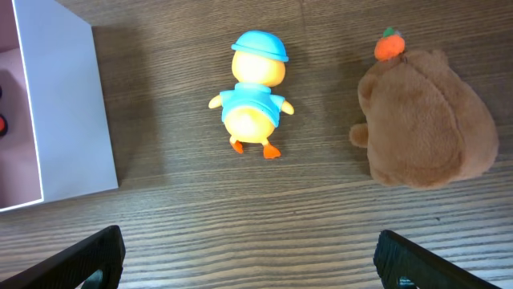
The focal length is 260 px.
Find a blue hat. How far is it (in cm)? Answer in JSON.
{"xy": [260, 44], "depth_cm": 22.9}
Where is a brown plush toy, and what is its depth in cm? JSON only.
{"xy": [430, 120], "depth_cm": 17.4}
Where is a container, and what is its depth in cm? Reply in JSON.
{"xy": [69, 112], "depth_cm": 23.5}
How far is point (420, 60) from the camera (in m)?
0.20
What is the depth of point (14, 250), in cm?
29.5
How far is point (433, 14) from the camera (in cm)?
25.6
